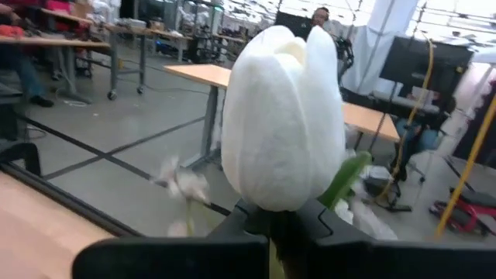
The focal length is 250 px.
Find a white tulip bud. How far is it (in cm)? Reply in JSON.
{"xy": [283, 116], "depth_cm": 7.0}
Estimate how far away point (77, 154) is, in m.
2.079
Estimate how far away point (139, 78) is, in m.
4.129
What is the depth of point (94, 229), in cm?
49.2
